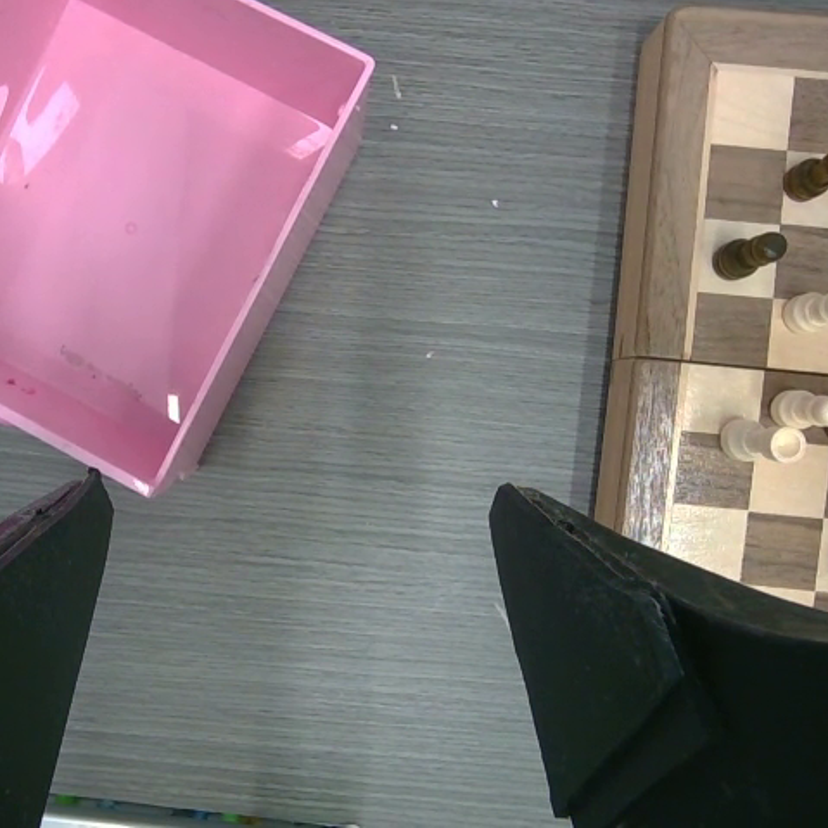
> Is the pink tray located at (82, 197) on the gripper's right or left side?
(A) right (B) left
B
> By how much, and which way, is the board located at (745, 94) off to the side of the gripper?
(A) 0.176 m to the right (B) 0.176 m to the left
A
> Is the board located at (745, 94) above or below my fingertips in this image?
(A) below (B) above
B
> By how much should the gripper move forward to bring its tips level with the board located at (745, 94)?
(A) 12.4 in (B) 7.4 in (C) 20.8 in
B
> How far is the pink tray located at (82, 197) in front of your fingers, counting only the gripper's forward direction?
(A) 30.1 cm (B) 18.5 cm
B
